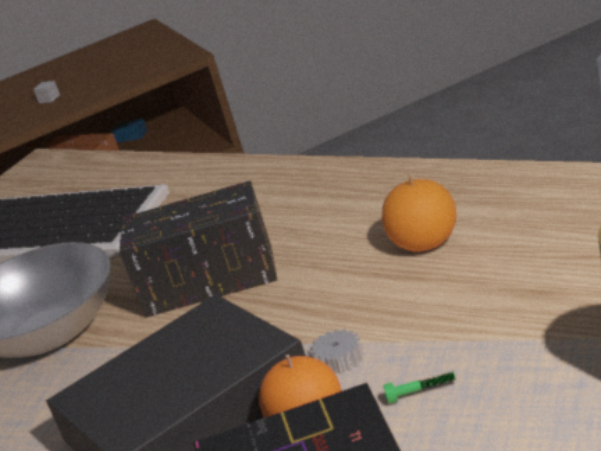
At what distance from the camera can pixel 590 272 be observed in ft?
2.990

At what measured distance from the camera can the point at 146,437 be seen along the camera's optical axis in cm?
79.4

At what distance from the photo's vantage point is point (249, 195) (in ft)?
3.345

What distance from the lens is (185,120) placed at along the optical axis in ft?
6.834

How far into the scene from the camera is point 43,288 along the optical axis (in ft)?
3.588

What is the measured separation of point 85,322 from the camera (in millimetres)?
998

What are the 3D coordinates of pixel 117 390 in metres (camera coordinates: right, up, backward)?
(-0.141, -0.127, -0.856)

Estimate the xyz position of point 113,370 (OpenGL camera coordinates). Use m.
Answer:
(-0.149, -0.115, -0.881)

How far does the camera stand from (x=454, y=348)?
0.868 metres

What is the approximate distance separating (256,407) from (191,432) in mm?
58

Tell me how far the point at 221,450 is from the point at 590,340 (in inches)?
11.53

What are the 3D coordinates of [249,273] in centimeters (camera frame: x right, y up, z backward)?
(-4.6, -4.4, -101.6)

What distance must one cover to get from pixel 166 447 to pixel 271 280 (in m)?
0.257

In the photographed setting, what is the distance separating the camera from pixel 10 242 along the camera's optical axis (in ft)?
3.946

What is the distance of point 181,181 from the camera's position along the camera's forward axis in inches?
49.85
